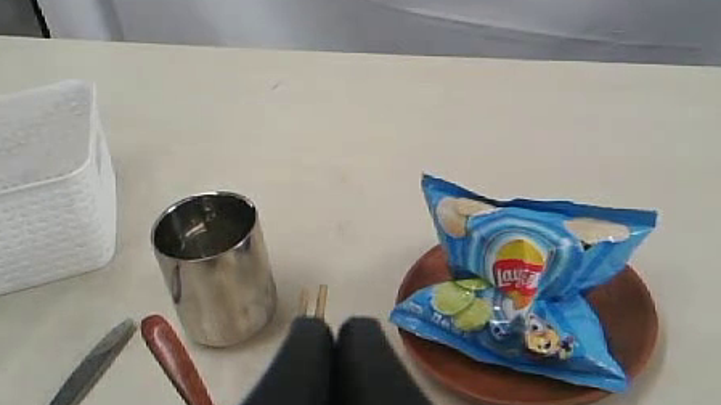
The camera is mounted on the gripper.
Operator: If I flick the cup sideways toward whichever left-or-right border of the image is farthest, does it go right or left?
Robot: right
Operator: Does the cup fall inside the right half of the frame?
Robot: no
